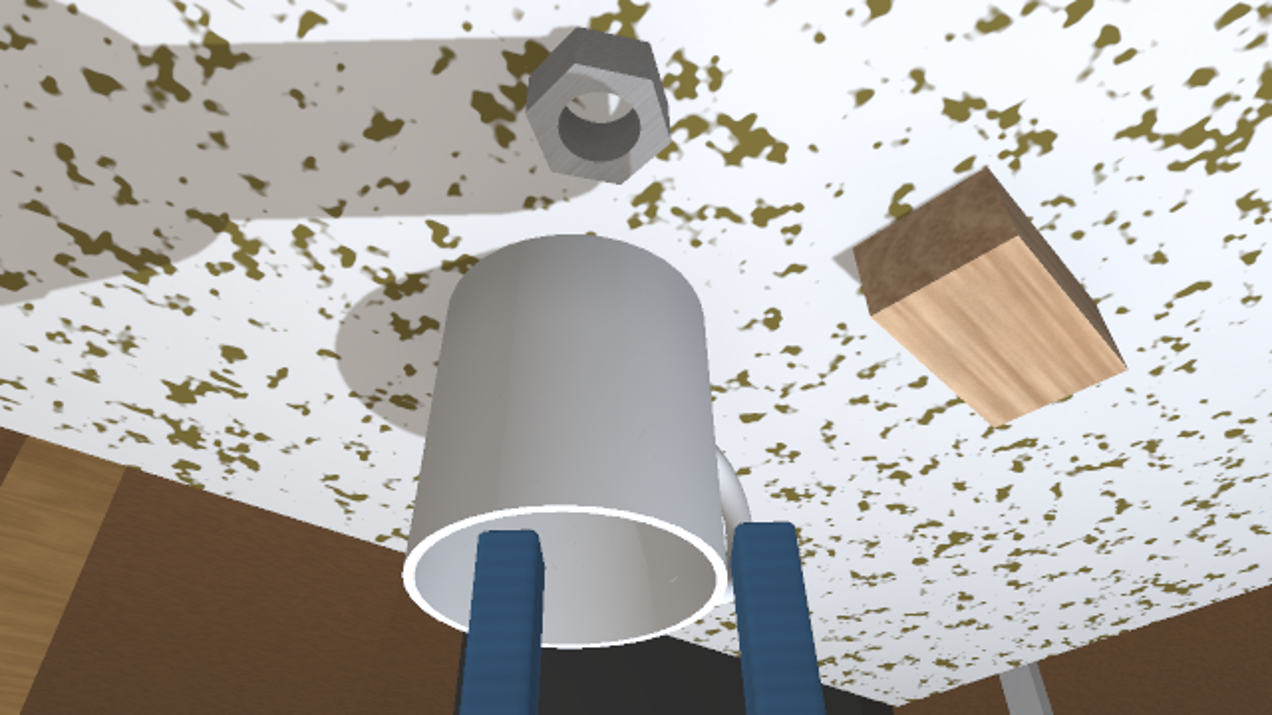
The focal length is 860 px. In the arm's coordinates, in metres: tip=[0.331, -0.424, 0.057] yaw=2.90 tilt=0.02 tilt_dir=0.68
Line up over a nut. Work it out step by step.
Nut: at (589, 140)
Spot straight below the gripper: (628, 71)
Gap right in the image ≈ -0.010 m
Gap up in the image ≈ -0.014 m
Image right, in the arm's axes = (cos(yaw), sin(yaw)) = (cos(2.90), sin(2.90)) = (-0.971, 0.239)
Image up, in the arm's axes = (-sin(yaw), cos(yaw)) = (-0.239, -0.971)
Move = gap right × image right + gap up × image up = -0.010 × (-0.971, 0.239) + (-0.014) × (-0.239, -0.971) = (0.013, 0.011) m
New position = tip + move = (0.331, -0.424) + (0.013, 0.011) = (0.344, -0.413) m
Distance to move = √(0.013² + 0.011²) = 0.017 m
Lined up before the move (within 0.02 m)? 0.017 < 0.02, so yes
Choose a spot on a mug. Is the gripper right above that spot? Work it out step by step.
Mug: at (577, 429)
Spot straight below the gripper: (628, 71)
Gap right in the image ≈ -0.014 m
Gap up in the image ≈ -0.055 m
Image right, in the arm's axes = (cos(yaw), sin(yaw)) = (cos(2.90), sin(2.90)) = (-0.971, 0.239)
Image up, in the arm's axes = (-sin(yaw), cos(yaw)) = (-0.239, -0.971)
Move = gap right × image right + gap up × image up = -0.014 × (-0.971, 0.239) + (-0.055) × (-0.239, -0.971) = (0.027, 0.050) m
New position = tip + move = (0.331, -0.424) + (0.027, 0.050) = (0.358, -0.374) m
Distance to move = √(0.027² + 0.050²) = 0.057 m
Lined up (within 0.02 m)? 0.057 ≥ 0.02, so no
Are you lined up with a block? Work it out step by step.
Block: at (986, 302)
Spot straight below the gripper: (628, 71)
Gap right in the image ≈ 0.102 m
Gap up in the image ≈ -0.058 m
Image right, in the arm's axes = (cos(yaw), sin(yaw)) = (cos(2.90), sin(2.90)) = (-0.971, 0.239)
Image up, in the arm's axes = (-sin(yaw), cos(yaw)) = (-0.239, -0.971)
Move = gap right × image right + gap up × image up = 0.102 × (-0.971, 0.239) + (-0.058) × (-0.239, -0.971) = (-0.085, 0.081) m
New position = tip + move = (0.331, -0.424) + (-0.085, 0.081) = (0.246, -0.343) m
Distance to move = √((-0.085)² + 0.081²) = 0.117 m
Lined up (within 0.02 m)? 0.117 ≥ 0.02, so no
